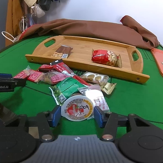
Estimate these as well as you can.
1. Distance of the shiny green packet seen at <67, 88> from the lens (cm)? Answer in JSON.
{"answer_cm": 19.2}
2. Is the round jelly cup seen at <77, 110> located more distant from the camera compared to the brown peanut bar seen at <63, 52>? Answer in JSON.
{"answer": false}
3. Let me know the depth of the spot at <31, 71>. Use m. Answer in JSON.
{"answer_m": 0.257}
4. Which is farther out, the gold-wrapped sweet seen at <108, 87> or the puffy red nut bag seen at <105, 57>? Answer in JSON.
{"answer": "puffy red nut bag"}
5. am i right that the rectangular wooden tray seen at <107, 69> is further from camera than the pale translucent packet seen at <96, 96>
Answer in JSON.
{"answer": true}
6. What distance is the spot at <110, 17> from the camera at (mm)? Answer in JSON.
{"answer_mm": 861}
